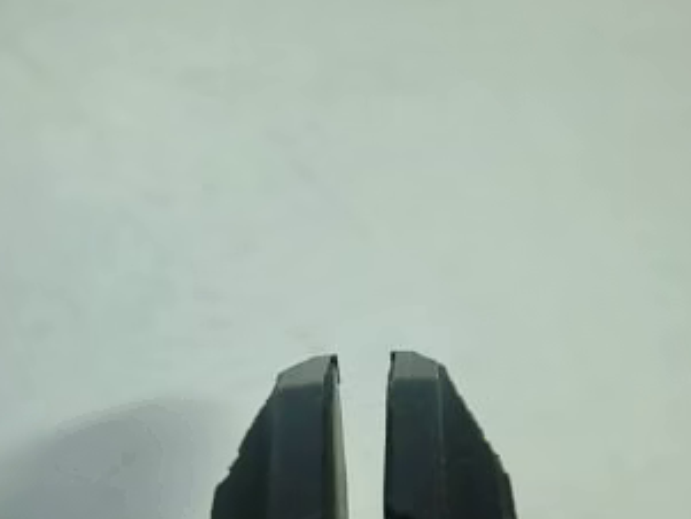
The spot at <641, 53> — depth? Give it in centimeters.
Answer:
30.4 centimetres.
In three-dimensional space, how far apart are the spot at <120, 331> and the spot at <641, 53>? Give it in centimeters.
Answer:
25.4 centimetres.
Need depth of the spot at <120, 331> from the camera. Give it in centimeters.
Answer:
14.4 centimetres.
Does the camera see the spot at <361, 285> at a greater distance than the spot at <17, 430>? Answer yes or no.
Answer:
Yes.
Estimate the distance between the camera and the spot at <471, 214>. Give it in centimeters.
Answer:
21.6 centimetres.
